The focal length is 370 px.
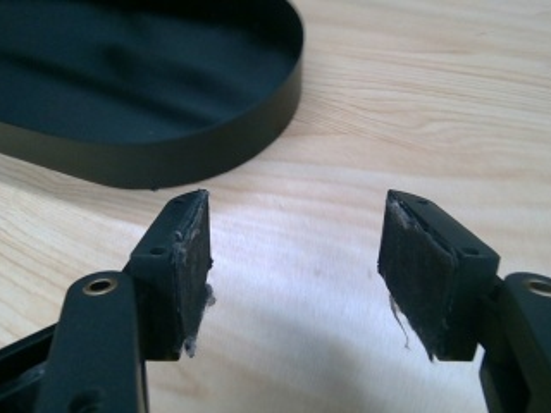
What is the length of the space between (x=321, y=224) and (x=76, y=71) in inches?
7.06

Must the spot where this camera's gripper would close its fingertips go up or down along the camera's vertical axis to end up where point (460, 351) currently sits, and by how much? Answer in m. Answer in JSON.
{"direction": "down", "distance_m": 0.021}

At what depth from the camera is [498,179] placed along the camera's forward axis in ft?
0.57

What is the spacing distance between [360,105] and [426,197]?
0.07 meters

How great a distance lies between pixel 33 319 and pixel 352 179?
0.468 feet

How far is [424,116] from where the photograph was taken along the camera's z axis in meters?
0.20

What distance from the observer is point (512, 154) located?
18.4 cm

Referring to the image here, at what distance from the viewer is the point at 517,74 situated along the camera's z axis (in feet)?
0.72

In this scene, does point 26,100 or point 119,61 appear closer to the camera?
point 26,100

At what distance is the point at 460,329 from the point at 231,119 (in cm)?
11.4

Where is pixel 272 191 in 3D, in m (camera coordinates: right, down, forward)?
(-0.001, -0.007, 0.171)

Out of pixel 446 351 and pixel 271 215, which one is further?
pixel 271 215

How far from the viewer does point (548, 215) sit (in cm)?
16.1

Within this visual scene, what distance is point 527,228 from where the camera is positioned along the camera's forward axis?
158 millimetres

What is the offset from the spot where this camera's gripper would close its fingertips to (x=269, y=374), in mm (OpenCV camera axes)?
(-8, 48, 12)

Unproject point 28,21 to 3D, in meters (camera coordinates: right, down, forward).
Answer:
(-0.176, -0.132, 0.259)

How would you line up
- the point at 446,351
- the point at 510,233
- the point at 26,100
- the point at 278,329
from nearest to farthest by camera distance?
the point at 446,351, the point at 278,329, the point at 510,233, the point at 26,100

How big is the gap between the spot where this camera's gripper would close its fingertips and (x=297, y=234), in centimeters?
4.5

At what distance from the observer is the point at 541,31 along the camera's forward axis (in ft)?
0.82

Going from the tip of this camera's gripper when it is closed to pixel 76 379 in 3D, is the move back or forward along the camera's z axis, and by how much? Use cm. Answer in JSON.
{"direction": "back", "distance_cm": 6.3}

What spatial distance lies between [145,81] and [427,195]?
6.57 inches

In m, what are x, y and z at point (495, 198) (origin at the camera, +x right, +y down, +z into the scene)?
(0.097, -0.003, 0.167)

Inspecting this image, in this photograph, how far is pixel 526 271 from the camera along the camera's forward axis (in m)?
0.15

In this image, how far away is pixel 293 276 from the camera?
0.479 ft

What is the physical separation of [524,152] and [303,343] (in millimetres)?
144

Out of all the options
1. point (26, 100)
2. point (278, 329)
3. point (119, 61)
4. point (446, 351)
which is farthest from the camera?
point (119, 61)
